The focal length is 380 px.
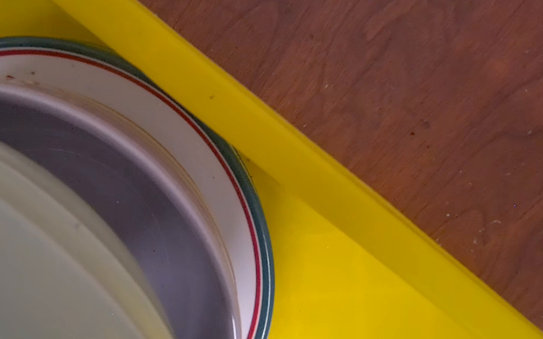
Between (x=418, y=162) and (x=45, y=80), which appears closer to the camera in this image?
(x=45, y=80)

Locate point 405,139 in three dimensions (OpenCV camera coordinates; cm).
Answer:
(6.4, -1.3, 21.2)

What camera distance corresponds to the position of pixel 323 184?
0.11 m

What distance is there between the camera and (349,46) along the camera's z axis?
0.646ft

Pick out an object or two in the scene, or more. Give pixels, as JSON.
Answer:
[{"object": "lilac bowl", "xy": [109, 188]}]

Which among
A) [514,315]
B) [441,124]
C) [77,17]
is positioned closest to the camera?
[77,17]

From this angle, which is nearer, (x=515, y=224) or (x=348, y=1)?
(x=348, y=1)

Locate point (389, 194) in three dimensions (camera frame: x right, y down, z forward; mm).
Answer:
(59, 13, 218)

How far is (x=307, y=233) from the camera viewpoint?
0.697 feet

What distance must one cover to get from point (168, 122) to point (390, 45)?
11.5 cm

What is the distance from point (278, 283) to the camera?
0.712 feet

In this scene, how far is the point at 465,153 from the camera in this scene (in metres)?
0.22

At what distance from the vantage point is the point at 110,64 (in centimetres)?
13.5

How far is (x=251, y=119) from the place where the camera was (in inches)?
3.94

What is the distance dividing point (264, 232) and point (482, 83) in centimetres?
12.8

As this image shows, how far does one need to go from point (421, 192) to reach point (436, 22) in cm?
7.8

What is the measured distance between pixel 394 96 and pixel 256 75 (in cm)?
6.8

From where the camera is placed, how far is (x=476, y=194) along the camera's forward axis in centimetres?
22.5
